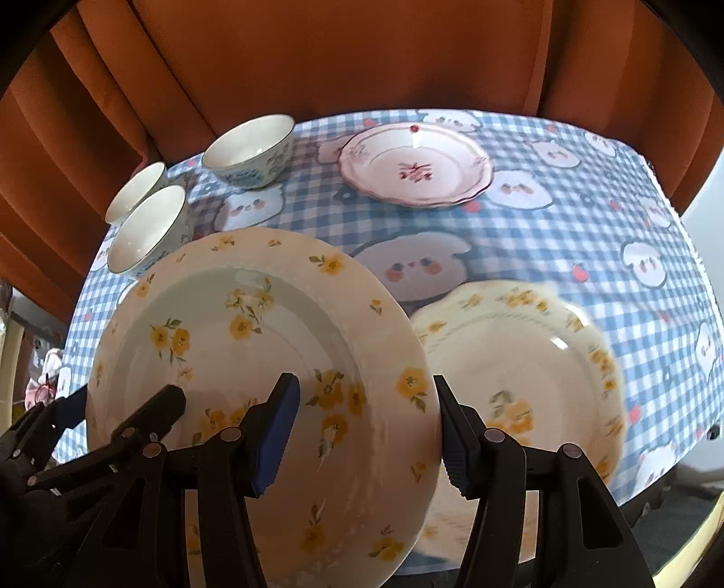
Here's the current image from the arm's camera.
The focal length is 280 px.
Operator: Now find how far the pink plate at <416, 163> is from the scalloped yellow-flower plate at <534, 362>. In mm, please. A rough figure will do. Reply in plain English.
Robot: That's roughly 260 millimetres.
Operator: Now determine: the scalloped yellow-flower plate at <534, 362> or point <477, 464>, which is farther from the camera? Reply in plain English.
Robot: The scalloped yellow-flower plate at <534, 362>, I'd say.
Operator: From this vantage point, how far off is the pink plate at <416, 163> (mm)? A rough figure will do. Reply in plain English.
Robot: Estimated at 304 millimetres.
